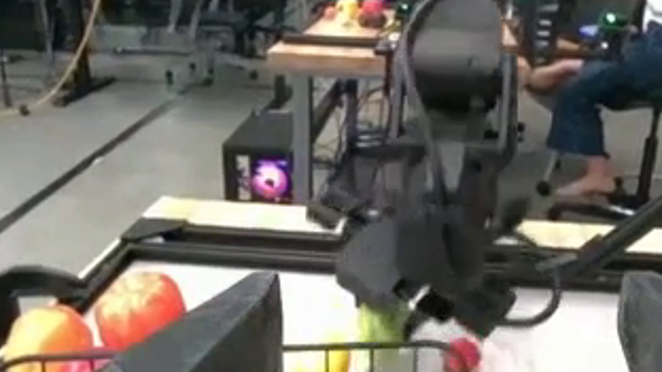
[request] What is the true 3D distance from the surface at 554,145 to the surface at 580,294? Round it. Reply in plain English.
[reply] The actual distance between the surface at 554,145 and the surface at 580,294 is close to 2.1 meters.
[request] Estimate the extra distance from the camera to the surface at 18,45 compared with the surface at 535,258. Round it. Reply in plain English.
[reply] The depth of the surface at 18,45 exceeds that of the surface at 535,258 by 3.6 meters.
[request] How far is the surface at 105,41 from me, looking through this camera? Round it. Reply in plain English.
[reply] The surface at 105,41 sits 4.8 meters from the camera.
